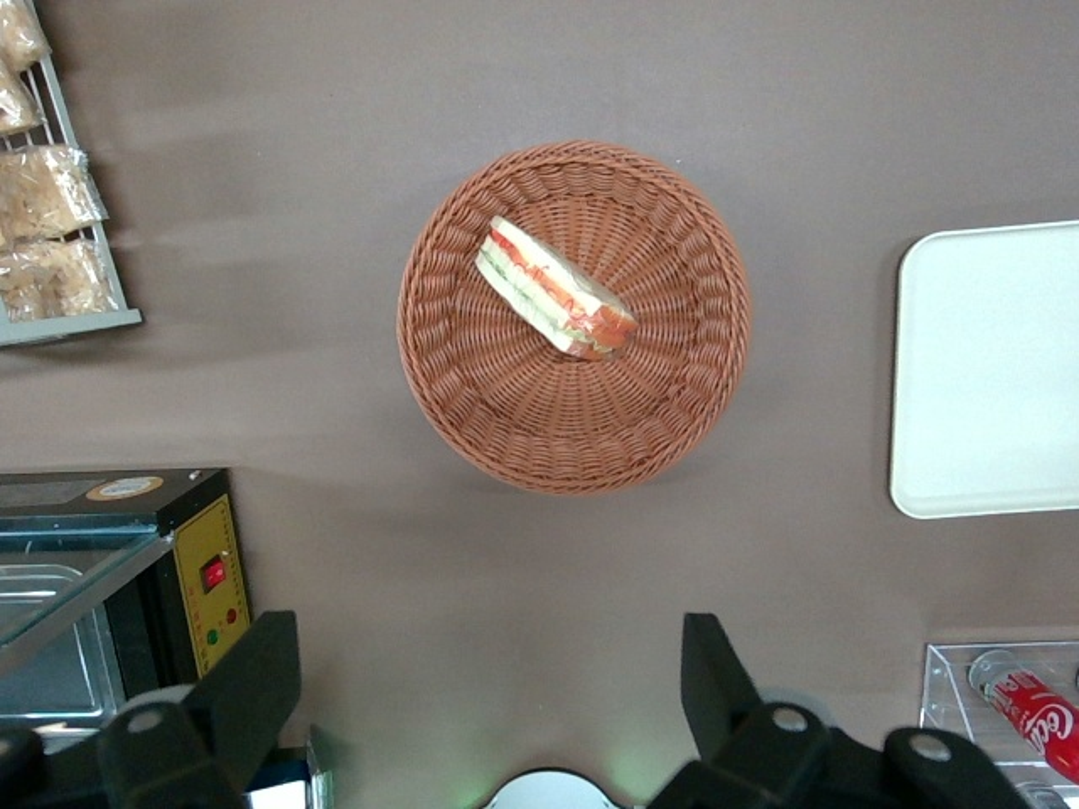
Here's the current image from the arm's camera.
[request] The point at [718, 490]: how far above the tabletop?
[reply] approx. 0.0 centimetres
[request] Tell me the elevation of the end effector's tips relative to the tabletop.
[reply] approx. 45.2 centimetres
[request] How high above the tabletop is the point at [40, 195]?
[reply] approx. 5.2 centimetres
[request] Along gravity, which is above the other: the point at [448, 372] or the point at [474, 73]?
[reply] the point at [448, 372]
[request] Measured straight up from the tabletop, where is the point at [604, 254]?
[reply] approx. 1.7 centimetres
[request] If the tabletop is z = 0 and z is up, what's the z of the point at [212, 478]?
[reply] approx. 3.0 centimetres
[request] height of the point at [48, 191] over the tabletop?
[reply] approx. 5.0 centimetres
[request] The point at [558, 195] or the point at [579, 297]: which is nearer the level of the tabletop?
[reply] the point at [558, 195]
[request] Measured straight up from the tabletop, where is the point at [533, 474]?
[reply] approx. 4.8 centimetres
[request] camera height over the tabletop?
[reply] approx. 59.7 centimetres
